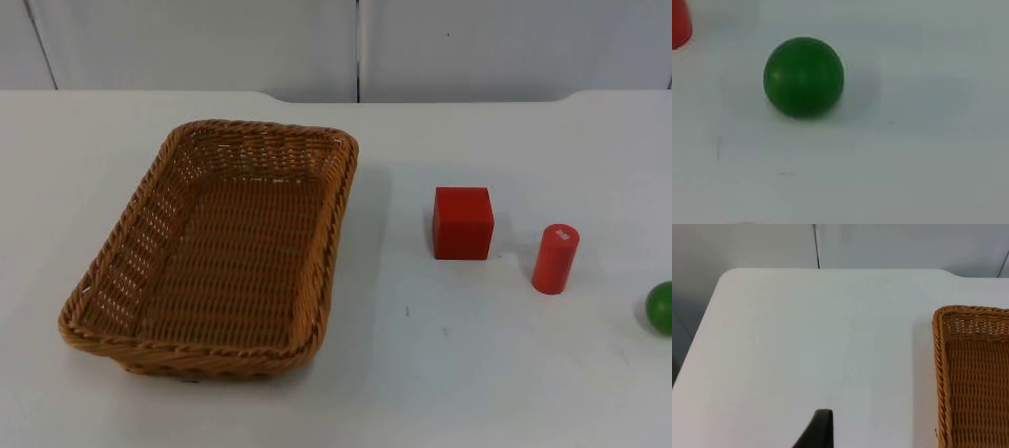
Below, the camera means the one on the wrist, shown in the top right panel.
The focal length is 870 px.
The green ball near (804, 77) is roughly 4.3 centimeters across.
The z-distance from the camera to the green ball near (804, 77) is 45.5 centimeters.
